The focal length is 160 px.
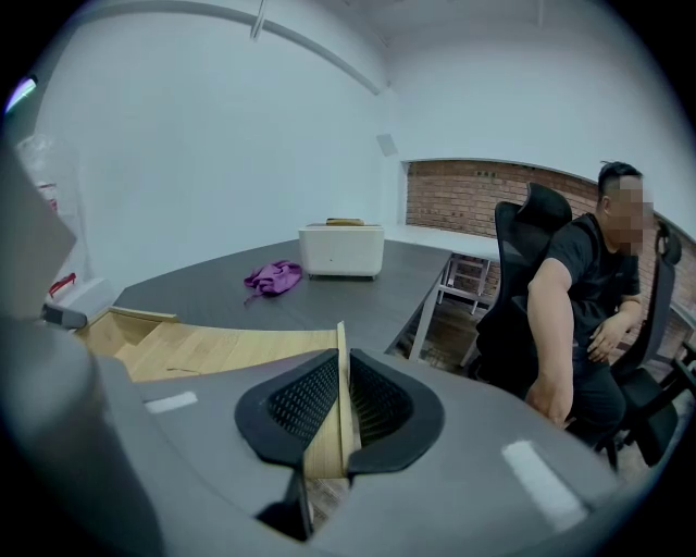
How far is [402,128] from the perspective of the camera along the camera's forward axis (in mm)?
1241

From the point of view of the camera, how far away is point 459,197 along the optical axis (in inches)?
51.30

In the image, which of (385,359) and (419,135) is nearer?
(385,359)

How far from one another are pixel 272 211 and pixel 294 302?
0.682m

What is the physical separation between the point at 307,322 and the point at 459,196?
173.9cm

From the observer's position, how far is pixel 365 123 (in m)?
1.125

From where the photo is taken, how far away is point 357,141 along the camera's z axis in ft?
3.656

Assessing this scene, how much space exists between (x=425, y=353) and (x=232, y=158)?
1598 millimetres

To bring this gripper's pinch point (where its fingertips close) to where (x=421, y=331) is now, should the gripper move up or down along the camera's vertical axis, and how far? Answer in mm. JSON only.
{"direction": "down", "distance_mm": 256}

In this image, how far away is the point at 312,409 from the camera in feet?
0.252

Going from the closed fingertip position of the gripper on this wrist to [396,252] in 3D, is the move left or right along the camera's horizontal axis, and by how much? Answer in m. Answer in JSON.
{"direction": "right", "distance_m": 0.203}

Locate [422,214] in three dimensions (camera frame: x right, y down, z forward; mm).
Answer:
(786, -644, 1596)

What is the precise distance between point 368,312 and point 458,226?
161.5 centimetres

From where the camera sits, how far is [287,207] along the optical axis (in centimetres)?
85.4

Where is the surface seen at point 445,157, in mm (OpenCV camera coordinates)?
(865, -1056, 1151)

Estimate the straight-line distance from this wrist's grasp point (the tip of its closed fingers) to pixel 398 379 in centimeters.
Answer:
4.8

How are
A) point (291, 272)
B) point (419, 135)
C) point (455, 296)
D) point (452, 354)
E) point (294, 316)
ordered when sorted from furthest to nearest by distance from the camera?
1. point (455, 296)
2. point (419, 135)
3. point (452, 354)
4. point (291, 272)
5. point (294, 316)

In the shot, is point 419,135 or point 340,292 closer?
point 340,292

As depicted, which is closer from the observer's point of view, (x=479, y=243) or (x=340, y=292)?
(x=340, y=292)

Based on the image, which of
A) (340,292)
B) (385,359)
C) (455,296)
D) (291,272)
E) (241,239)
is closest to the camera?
(385,359)

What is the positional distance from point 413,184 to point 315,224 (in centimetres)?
155.8

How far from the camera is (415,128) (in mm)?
1178

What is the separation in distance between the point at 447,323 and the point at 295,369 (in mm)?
1576

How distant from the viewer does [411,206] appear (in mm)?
1639

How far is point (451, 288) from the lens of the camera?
2.677ft

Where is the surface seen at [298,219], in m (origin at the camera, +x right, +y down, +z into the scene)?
(-0.297, -0.337, 0.930)

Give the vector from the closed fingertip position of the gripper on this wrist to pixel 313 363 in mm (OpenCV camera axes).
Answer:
(-13, -2, -19)
